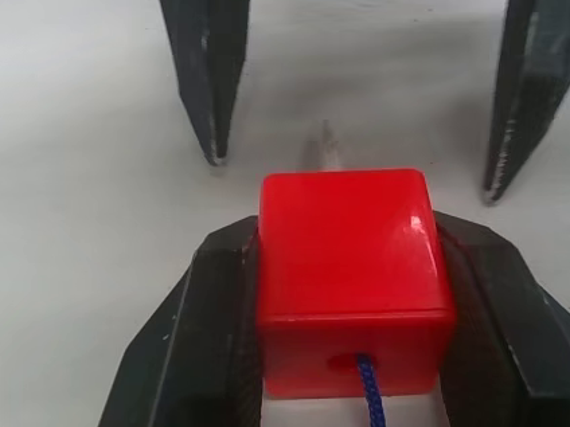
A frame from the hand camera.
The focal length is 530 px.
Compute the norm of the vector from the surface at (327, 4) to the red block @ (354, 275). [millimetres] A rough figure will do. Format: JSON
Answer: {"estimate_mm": 102}
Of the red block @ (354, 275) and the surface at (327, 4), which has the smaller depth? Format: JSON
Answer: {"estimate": "red block @ (354, 275)"}
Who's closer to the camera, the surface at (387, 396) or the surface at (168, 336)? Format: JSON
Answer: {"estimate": "surface at (168, 336)"}
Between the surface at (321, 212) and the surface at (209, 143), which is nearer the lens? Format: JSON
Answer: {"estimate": "surface at (321, 212)"}
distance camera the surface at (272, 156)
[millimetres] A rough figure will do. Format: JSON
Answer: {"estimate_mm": 123}
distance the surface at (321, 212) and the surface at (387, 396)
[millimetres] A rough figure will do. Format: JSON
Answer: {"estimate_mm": 34}
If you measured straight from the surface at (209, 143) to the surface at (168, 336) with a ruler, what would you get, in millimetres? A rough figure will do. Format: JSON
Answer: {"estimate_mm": 57}
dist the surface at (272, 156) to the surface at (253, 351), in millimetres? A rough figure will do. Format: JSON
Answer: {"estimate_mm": 60}
